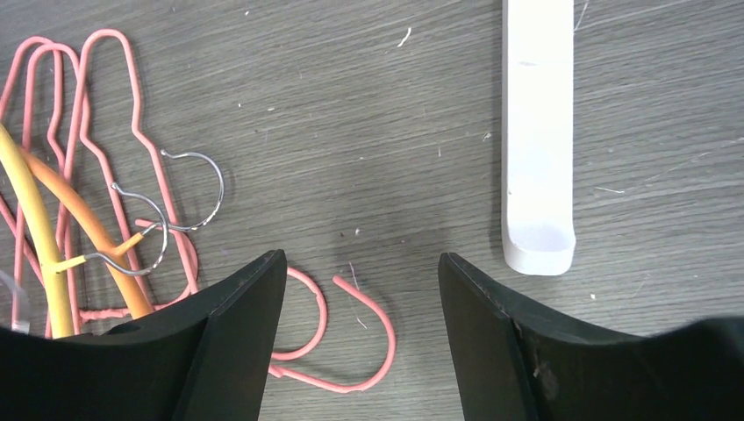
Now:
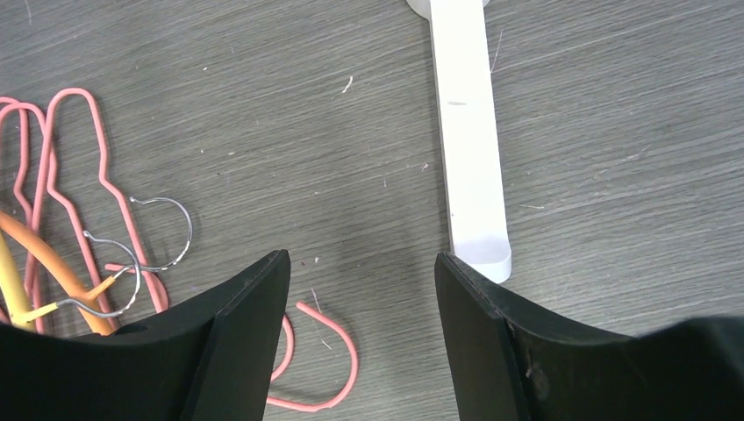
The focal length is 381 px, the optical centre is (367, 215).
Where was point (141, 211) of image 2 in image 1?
[174, 166]
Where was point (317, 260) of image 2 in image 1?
[357, 231]
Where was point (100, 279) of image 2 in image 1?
[130, 234]
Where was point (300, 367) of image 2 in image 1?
[332, 344]
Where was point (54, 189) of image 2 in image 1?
[87, 137]
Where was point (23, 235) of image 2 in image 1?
[55, 184]
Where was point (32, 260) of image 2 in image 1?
[63, 210]
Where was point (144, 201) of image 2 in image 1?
[175, 155]
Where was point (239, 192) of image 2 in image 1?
[277, 152]
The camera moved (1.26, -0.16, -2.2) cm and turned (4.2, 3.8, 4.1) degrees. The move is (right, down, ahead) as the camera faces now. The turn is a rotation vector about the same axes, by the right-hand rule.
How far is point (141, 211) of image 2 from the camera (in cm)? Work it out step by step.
In image 1: (174, 166)
Lens distortion: small
With the camera's turn undone = (174, 166) rotated by (-4.2, -3.8, -4.1) degrees = (140, 208)
Parallax in y = 208 - 211 = -3 px, too small to triangulate
Estimated depth ≈ 25.6 cm
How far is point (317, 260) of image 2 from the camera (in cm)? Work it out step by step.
In image 1: (357, 231)
Lens distortion: small
With the camera's turn undone = (357, 231) rotated by (-4.2, -3.8, -4.1) degrees = (334, 261)
Parallax in x = 334 - 317 = 17 px
Pixels from centre = 334 - 367 = -33 px
Depth = (focal length * move right - pixels from centre * move ahead) / parallax = (381 * 1.26 - (-33) * (-2.2)) / 17 = (480.06 - 72.6) / 17 = 407.46 / 17 = 24.0 cm
